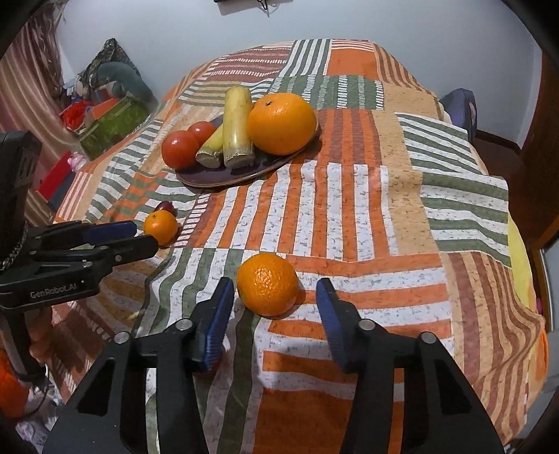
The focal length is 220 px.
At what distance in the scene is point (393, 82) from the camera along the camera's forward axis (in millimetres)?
315

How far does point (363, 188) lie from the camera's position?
0.171m

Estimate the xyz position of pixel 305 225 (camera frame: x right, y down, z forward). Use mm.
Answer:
(24, -5, 165)

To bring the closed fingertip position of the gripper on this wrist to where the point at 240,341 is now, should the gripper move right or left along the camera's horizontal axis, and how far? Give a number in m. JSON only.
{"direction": "left", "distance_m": 0.020}

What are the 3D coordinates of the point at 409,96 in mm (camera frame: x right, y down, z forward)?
(258, -255, 289)

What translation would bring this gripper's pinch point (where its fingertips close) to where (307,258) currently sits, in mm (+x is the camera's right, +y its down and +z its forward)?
(22, -18, 19)

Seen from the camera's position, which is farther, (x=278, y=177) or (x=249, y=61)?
(x=249, y=61)

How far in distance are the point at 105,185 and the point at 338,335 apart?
1.463 ft

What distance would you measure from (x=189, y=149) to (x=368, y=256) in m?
0.216

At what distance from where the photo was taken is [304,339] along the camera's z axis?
0.106 m

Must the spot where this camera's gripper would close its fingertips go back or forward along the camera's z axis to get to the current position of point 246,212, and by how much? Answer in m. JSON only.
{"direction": "forward", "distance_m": 0.052}

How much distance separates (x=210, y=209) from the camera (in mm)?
200

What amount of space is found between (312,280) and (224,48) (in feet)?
4.644

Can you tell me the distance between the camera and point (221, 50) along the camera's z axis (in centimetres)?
93.6

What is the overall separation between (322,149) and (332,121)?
76 mm

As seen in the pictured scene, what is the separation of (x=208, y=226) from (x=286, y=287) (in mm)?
103

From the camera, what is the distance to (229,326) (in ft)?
0.398

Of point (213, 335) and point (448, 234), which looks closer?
point (213, 335)

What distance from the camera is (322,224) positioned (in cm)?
16.5

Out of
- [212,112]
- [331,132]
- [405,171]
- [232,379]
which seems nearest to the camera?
[232,379]

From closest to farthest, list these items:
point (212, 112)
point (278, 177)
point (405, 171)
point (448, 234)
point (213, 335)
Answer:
point (213, 335) → point (448, 234) → point (405, 171) → point (278, 177) → point (212, 112)

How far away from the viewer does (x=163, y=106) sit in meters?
0.457

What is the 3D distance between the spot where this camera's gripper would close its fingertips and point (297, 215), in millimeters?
67

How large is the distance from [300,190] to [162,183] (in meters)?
0.183

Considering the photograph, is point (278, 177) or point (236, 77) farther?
point (236, 77)

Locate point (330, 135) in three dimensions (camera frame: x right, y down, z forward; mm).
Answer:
(65, -109, 222)

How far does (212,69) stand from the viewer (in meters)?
0.418
